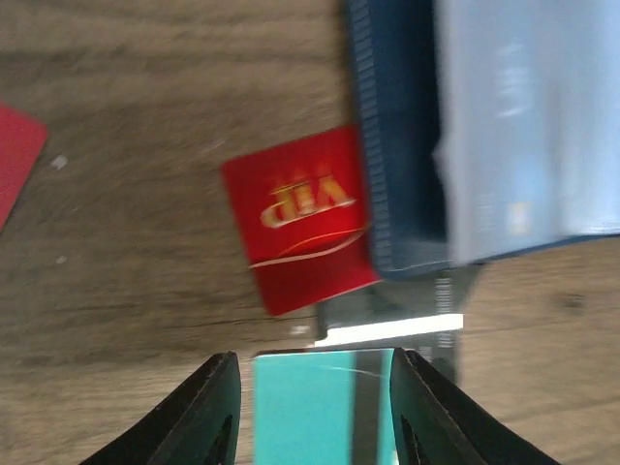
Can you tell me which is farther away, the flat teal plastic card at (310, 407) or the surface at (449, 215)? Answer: It's the flat teal plastic card at (310, 407).
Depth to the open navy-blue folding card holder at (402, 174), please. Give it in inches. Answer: Its depth is about 4.8 inches.
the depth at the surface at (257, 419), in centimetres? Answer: 13.4 centimetres.
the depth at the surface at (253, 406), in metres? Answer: It's about 0.133 metres away.
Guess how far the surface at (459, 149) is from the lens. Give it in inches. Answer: The camera is 4.2 inches from the surface at (459, 149).
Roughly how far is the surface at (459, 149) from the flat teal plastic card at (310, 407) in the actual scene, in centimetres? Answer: Best guess: 10.1 centimetres.
